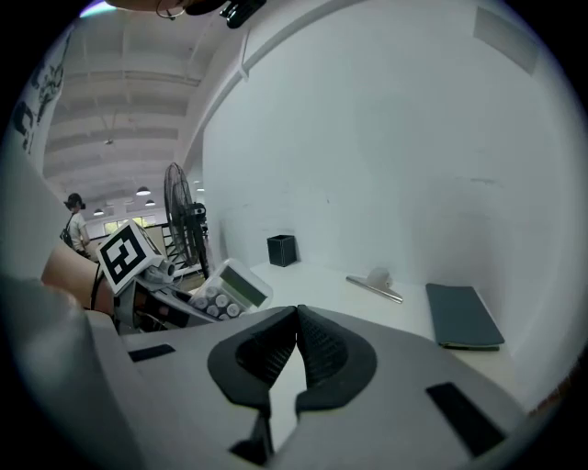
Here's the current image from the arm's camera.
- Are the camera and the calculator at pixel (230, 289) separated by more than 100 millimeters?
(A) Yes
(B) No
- (A) Yes
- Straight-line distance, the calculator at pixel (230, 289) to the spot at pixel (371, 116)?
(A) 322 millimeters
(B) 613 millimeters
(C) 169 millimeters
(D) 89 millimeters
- (B) 613 millimeters
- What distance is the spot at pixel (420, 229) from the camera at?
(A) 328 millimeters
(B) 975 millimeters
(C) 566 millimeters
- (A) 328 millimeters
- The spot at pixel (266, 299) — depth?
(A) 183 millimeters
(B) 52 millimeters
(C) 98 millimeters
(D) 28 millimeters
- (A) 183 millimeters
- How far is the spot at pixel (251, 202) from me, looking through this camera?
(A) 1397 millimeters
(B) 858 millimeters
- (B) 858 millimeters
